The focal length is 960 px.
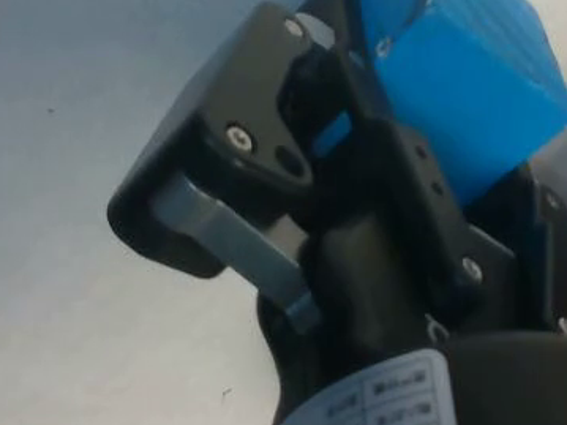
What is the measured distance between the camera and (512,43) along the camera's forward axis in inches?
8.96

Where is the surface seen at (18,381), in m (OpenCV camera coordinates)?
(-0.101, 0.065, 0.369)

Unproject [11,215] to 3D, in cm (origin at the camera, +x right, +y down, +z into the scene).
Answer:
(-8.7, 0.1, 31.0)

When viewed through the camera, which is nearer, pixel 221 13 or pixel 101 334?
pixel 221 13

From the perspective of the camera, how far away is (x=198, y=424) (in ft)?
1.285

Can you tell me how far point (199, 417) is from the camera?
0.389 meters

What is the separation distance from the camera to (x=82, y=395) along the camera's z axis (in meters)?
0.376

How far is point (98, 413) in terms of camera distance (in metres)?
0.385

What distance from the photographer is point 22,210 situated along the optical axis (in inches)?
12.13

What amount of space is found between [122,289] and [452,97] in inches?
6.23

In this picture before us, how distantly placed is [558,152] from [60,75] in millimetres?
152

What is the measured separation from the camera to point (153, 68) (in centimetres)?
27.2

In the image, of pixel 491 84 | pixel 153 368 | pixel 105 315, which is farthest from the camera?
pixel 153 368

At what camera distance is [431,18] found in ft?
0.677

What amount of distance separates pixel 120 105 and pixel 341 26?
91 mm

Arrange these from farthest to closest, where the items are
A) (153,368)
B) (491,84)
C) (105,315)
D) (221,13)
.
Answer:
1. (153,368)
2. (105,315)
3. (221,13)
4. (491,84)

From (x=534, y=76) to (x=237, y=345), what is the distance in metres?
0.175

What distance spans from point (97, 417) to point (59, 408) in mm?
16

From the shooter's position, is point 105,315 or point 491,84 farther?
point 105,315

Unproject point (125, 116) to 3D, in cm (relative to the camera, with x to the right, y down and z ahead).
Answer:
(-4.7, -2.8, 28.3)

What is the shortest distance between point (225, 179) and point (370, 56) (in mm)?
77

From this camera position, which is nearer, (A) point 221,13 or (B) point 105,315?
(A) point 221,13

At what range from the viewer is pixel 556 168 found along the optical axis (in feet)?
0.991
